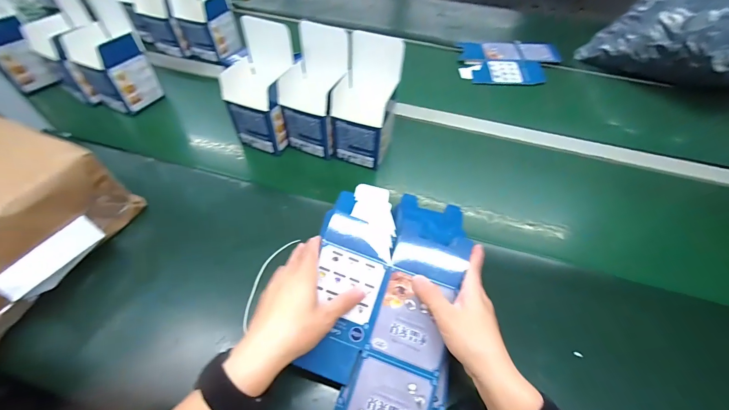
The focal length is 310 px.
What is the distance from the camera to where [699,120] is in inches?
26.92

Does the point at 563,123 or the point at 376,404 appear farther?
the point at 563,123

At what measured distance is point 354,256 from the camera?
1.134ft

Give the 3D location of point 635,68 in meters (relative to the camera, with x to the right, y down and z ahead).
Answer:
(0.584, -0.294, 0.674)

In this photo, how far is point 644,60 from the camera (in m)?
0.64

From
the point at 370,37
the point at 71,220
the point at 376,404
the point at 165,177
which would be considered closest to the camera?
the point at 376,404

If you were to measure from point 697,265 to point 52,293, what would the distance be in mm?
1159

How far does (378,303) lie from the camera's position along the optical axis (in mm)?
334

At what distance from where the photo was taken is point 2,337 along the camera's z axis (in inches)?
13.38

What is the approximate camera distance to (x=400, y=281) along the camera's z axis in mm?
341

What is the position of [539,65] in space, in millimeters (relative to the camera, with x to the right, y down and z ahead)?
(392, -314, 701)

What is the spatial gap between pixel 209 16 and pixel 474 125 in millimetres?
566

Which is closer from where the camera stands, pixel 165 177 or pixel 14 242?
pixel 14 242

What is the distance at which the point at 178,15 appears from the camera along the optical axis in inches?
24.63

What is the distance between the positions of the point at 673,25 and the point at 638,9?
0.10m

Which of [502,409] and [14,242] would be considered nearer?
[502,409]

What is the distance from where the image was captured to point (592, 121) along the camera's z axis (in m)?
0.78

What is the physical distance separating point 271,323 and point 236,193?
280 mm

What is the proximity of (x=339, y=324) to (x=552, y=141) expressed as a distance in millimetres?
539

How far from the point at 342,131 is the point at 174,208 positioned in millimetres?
278

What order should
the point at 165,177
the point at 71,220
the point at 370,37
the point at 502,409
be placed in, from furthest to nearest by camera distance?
the point at 165,177 > the point at 370,37 > the point at 71,220 > the point at 502,409

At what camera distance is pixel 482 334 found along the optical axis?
281 mm

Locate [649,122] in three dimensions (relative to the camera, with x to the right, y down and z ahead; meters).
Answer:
(0.671, -0.195, 0.736)
